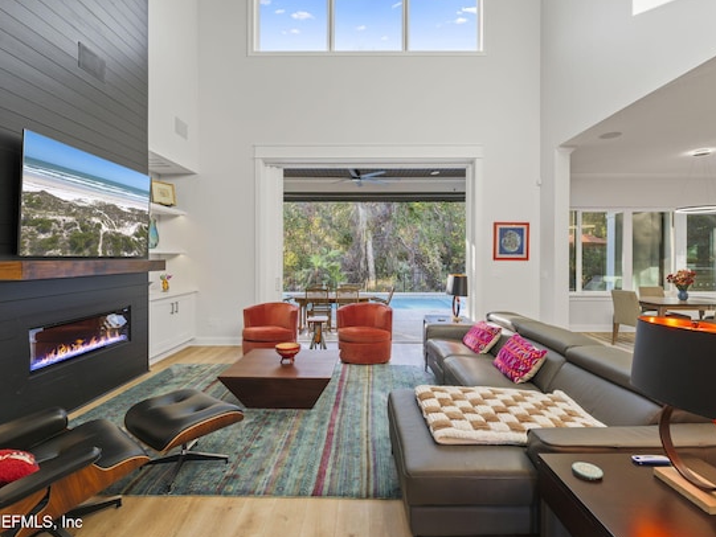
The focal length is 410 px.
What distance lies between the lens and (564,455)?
1670 millimetres

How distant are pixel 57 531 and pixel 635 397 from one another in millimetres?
2859

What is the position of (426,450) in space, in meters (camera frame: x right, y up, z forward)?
(0.32, -0.85, 1.92)

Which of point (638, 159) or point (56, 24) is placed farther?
point (638, 159)

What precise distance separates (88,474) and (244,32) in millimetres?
6121

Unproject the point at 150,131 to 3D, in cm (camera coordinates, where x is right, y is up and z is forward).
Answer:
(-242, 159, 479)

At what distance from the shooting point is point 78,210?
3474 millimetres

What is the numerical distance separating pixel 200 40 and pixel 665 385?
6934 mm

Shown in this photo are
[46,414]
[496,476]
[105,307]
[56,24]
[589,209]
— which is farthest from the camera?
[589,209]

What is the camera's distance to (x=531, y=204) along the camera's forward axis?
6125mm

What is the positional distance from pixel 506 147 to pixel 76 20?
5317 millimetres

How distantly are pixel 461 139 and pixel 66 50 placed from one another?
4781 millimetres

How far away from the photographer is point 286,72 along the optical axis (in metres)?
6.07

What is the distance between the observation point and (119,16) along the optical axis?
4.20 meters

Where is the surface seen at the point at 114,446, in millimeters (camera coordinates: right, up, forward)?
(-1247, -910, 2121)

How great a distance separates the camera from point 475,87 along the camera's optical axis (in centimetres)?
609

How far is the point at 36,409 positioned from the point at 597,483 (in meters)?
3.79

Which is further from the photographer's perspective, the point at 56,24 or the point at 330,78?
the point at 330,78

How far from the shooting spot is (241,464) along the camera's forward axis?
2680 millimetres

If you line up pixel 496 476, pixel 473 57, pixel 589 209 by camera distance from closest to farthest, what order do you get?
pixel 496 476
pixel 473 57
pixel 589 209

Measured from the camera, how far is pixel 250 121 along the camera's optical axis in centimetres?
611

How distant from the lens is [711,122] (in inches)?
173

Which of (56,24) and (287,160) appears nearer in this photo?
(56,24)
